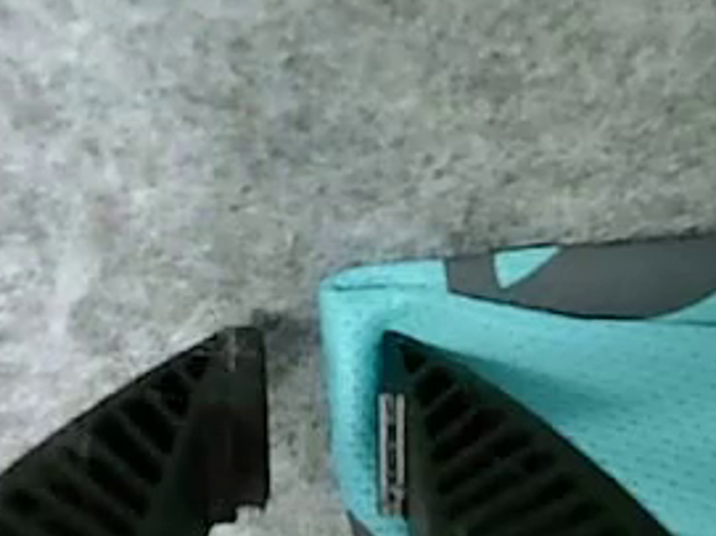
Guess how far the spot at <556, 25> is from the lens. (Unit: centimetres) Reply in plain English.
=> Looking through the camera, the spot at <556, 25> is about 10.8 cm away.
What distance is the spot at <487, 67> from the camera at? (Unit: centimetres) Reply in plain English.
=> From where the picture was taken, the spot at <487, 67> is about 11.0 cm away.
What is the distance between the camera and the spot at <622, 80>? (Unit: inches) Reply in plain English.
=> The camera sees the spot at <622, 80> at a depth of 4.4 in.
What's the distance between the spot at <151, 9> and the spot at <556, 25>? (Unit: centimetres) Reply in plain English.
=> The distance of the spot at <151, 9> from the spot at <556, 25> is about 3.7 cm.
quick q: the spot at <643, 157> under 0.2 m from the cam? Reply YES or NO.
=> YES.
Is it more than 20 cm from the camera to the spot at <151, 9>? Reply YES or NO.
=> NO.
